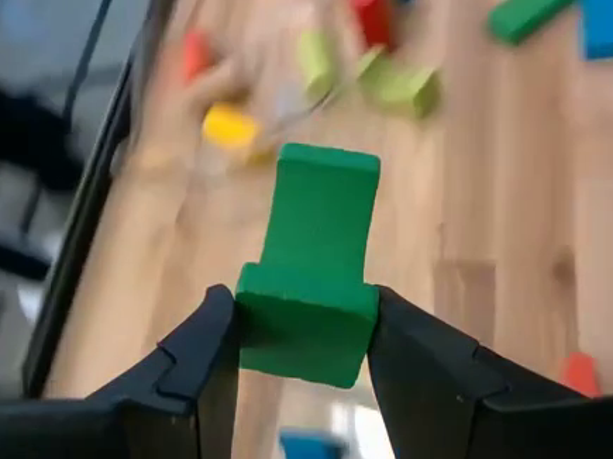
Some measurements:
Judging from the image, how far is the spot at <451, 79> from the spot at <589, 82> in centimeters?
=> 9.1 cm
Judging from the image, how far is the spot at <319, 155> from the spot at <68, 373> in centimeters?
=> 38.4 cm
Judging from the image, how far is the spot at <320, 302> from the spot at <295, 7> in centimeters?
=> 45.0 cm
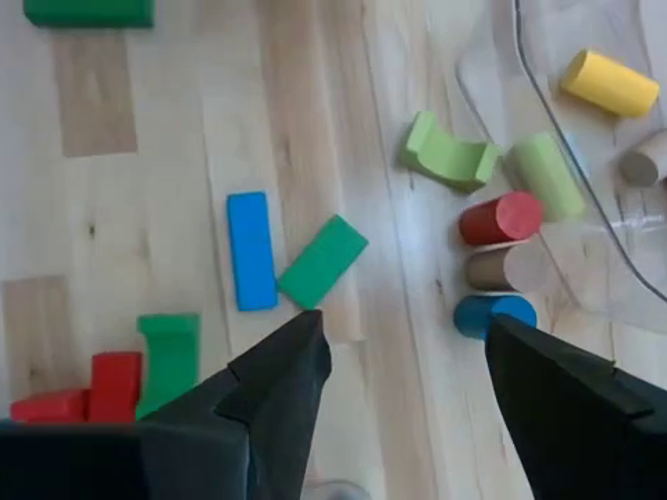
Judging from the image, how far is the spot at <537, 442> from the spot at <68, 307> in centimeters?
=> 29.4 cm
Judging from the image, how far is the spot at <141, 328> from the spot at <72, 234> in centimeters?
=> 8.3 cm
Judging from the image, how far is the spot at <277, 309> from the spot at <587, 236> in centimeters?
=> 23.4 cm
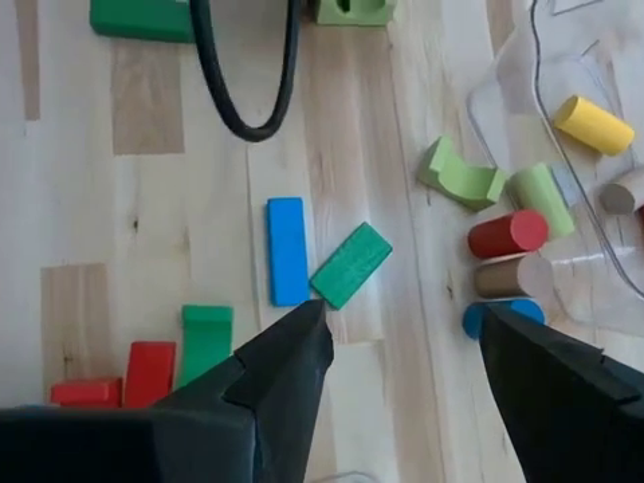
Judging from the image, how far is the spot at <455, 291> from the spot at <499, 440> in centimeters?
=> 11.8 cm
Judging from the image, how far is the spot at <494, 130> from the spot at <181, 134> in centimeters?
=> 25.1 cm
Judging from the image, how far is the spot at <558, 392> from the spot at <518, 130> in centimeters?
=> 34.7 cm
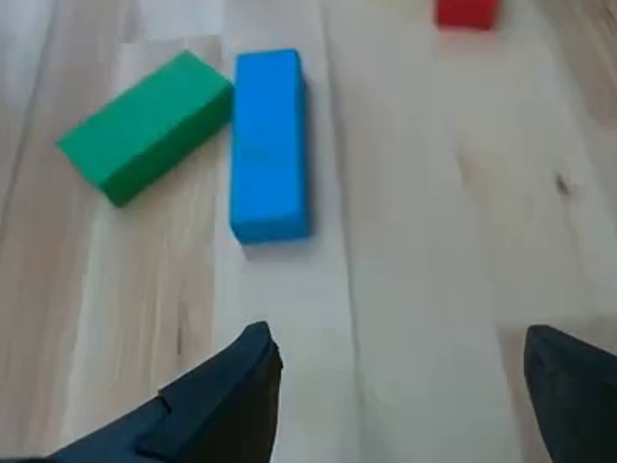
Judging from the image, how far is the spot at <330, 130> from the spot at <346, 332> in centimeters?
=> 8.0 cm
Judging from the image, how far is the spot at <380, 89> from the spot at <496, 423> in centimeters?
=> 13.2 cm
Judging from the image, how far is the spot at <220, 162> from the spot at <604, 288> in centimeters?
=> 13.9 cm
